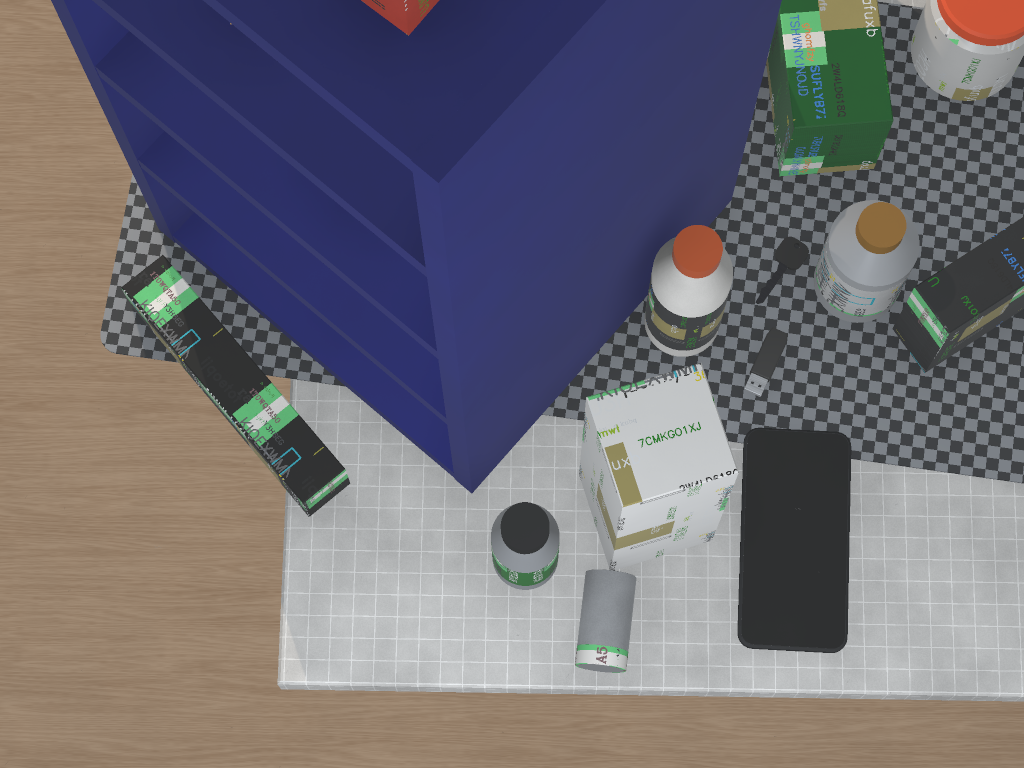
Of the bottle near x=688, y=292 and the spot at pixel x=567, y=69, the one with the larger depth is the bottle near x=688, y=292.
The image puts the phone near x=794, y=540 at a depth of 5.0ft.
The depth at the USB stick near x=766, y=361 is 5.1ft.
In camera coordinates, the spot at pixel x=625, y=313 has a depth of 5.1ft.
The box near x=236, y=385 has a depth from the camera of 5.0ft.
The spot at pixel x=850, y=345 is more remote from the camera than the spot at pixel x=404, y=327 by 1.0ft.
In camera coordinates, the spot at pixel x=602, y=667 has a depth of 4.9ft.
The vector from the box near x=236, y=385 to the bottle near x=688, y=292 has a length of 1.0ft.
